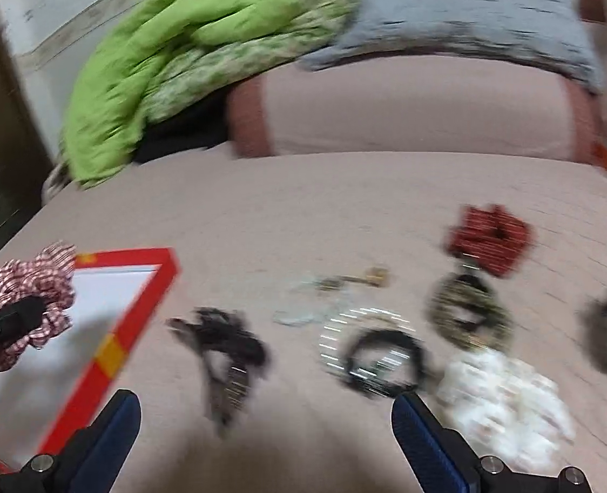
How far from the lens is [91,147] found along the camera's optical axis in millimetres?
637

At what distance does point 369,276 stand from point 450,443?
0.723ft

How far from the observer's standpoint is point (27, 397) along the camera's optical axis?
0.649 ft

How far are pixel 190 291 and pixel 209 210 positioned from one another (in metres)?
0.174

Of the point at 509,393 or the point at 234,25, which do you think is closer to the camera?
the point at 509,393

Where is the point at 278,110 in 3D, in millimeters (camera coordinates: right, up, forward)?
(-41, 266, 608)

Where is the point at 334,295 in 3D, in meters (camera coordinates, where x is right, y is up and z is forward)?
(0.026, -0.041, 0.279)

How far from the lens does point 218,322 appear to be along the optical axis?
0.224 m

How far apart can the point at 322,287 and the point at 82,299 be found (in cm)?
26.4

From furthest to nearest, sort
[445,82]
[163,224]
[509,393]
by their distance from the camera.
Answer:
1. [445,82]
2. [163,224]
3. [509,393]

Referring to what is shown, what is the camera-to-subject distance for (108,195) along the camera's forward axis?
0.593 m

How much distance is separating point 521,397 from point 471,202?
29.8cm

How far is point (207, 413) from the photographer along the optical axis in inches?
7.61

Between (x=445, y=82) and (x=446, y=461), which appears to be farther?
(x=445, y=82)

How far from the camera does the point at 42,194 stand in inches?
37.61

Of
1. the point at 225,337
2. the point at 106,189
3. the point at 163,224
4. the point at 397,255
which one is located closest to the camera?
the point at 225,337

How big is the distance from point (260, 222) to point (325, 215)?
0.079m

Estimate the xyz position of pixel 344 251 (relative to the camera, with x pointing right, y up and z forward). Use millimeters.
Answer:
(41, -5, 329)

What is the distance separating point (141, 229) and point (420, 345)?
40.2cm

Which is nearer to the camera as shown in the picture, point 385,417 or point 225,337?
point 385,417

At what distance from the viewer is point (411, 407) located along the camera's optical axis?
0.304 feet

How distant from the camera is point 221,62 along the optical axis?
58.8cm

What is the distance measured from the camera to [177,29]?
0.588 metres
